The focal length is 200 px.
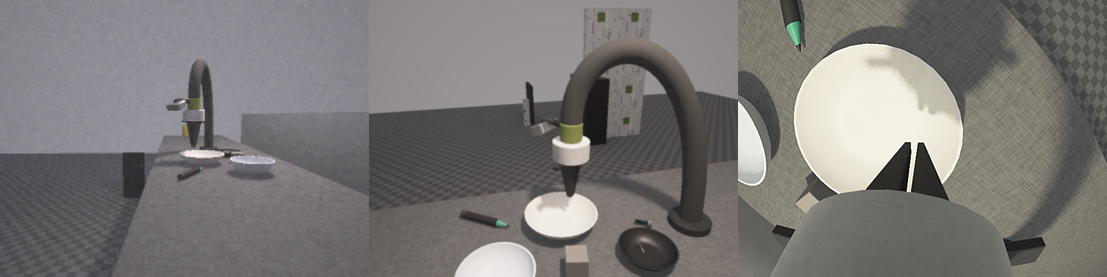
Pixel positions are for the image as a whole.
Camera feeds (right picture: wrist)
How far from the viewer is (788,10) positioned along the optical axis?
14.4cm

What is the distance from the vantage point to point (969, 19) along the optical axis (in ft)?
0.542

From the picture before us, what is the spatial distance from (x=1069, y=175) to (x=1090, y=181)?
0.193ft

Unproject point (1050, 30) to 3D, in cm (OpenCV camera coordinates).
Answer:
(60.3, -51.3, 72.8)

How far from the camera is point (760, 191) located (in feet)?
0.886

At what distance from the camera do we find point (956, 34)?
6.77 inches

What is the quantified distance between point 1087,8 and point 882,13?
115.6 centimetres

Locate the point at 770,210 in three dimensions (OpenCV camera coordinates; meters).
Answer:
(-0.286, 0.133, 0.288)

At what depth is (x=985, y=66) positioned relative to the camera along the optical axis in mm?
183

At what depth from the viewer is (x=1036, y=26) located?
730mm

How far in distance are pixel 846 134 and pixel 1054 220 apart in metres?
0.343

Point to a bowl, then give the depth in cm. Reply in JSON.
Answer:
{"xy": [874, 115], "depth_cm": 20.4}

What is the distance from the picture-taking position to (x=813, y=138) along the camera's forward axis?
19.6cm

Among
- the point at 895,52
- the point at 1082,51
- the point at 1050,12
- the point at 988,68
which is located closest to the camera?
the point at 895,52

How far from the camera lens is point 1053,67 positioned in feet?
0.583

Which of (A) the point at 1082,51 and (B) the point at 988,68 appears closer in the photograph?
(B) the point at 988,68

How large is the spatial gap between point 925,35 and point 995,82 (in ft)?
0.269

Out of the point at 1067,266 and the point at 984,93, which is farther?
the point at 1067,266

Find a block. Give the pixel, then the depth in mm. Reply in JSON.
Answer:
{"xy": [814, 194], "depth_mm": 211}
